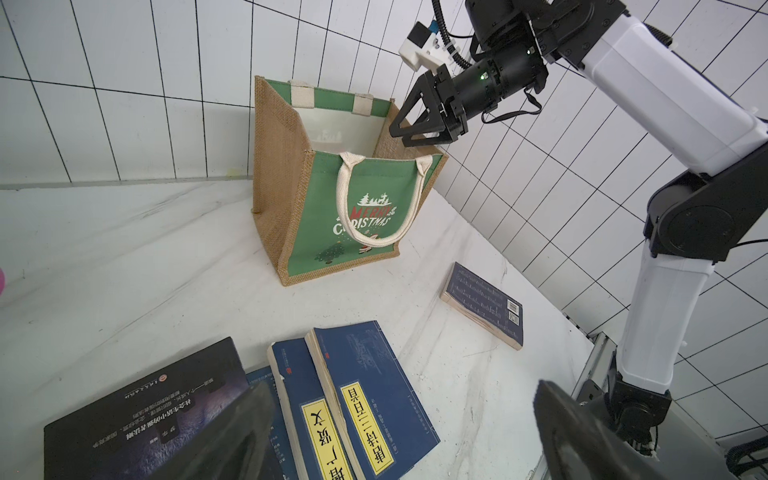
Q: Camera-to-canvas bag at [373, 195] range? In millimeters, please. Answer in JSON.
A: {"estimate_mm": 401}
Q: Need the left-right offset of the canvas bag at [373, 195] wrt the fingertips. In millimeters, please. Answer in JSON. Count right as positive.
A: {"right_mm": -34}
